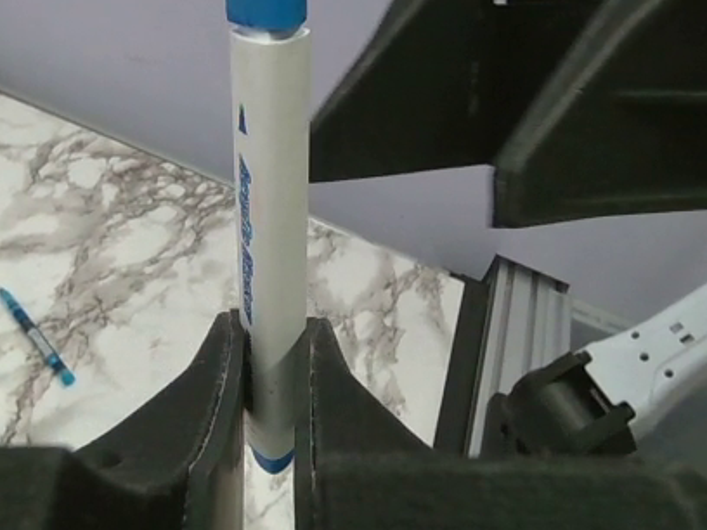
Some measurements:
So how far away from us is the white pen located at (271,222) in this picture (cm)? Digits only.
11.0

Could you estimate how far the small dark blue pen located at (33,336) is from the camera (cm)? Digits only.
54.7

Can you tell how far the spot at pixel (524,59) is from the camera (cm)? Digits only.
19.8

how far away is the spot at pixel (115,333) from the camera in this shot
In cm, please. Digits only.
58.1

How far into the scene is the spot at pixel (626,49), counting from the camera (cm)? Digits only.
13.3

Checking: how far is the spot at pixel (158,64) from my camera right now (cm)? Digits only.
77.6

